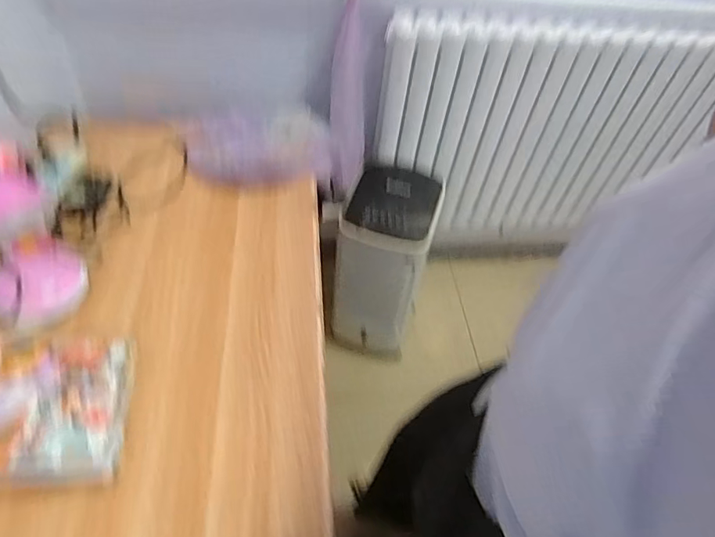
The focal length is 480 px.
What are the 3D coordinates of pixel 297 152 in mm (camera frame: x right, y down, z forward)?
(-143, -277, 1143)

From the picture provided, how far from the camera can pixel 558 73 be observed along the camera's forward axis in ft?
4.216

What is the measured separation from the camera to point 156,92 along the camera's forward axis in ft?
4.357

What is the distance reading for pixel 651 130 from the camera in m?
1.431

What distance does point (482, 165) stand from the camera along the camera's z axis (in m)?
1.485

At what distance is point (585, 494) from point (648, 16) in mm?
1386

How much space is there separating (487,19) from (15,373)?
120.5 centimetres

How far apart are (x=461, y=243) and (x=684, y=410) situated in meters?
1.582

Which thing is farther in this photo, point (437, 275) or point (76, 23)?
point (437, 275)

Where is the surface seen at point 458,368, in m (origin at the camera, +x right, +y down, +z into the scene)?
(0.341, 0.338, 1.625)

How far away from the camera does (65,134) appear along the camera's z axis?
3.310 ft

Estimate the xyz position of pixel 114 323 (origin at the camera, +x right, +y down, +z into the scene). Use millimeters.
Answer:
(-418, 95, 826)

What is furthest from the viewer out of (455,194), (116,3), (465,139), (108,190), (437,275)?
(437,275)

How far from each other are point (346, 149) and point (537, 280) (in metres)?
0.917

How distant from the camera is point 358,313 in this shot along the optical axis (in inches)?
59.25

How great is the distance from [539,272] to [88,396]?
1550mm

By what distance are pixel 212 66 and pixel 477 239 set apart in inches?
41.22

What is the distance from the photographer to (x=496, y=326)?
1692 mm

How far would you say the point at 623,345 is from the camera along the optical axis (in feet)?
0.823

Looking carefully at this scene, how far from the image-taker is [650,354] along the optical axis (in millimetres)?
234

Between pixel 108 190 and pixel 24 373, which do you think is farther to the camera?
pixel 108 190

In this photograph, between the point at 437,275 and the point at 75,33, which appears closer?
the point at 75,33

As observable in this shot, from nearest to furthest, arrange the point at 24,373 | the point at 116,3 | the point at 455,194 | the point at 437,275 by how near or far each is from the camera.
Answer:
the point at 24,373, the point at 116,3, the point at 455,194, the point at 437,275
